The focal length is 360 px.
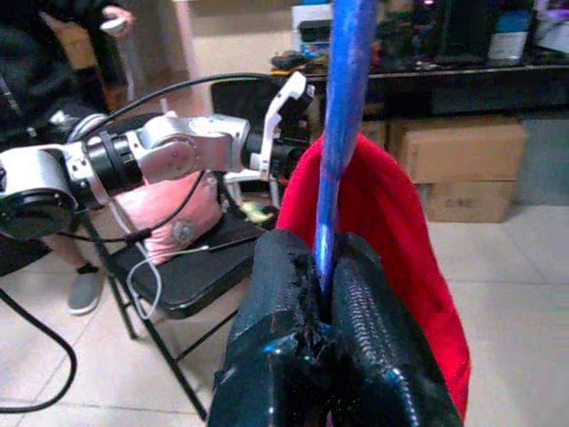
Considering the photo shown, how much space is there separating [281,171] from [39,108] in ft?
3.110

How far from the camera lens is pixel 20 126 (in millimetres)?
984

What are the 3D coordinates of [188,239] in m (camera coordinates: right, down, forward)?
(-0.263, 0.083, 0.986)

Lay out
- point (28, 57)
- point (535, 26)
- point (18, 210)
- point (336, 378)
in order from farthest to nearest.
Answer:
point (535, 26), point (28, 57), point (18, 210), point (336, 378)

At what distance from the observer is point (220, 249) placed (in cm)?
97.9

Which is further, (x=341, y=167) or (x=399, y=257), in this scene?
(x=399, y=257)

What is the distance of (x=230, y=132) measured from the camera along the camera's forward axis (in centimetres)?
39.9

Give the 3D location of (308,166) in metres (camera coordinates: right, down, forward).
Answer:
(0.008, -0.013, 0.111)

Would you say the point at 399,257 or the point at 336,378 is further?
the point at 399,257

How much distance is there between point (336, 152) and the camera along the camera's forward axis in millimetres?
72

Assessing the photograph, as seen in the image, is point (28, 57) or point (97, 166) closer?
point (97, 166)

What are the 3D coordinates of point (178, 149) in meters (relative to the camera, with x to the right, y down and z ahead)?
(-0.111, -0.062, 0.373)

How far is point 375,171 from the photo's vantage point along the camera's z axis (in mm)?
117

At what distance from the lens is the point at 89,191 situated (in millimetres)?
351

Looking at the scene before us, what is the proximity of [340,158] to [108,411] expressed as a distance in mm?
1245

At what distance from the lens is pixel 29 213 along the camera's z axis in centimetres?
31.0

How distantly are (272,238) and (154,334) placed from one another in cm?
98.6

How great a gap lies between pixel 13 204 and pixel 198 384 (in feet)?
3.059

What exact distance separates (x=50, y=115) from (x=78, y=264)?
0.666 metres

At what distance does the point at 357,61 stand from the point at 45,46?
125.8 cm

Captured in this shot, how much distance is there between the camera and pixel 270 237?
0.274 feet

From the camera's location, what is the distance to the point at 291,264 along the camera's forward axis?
0.237ft

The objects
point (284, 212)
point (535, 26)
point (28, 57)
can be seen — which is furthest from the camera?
point (535, 26)
